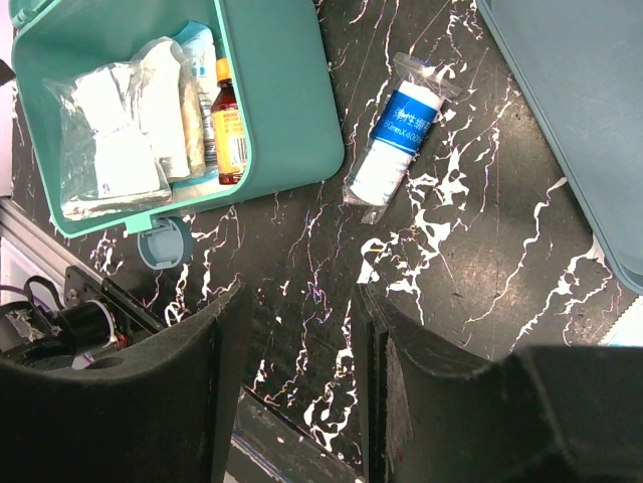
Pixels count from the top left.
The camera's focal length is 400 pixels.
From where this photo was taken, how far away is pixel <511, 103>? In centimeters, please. 25.1
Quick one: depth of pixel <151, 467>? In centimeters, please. 6.4
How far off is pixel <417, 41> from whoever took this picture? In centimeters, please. 27.2
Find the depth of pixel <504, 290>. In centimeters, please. 27.4
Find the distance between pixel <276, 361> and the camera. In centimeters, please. 39.3
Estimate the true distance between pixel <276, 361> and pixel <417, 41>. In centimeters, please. 30.5
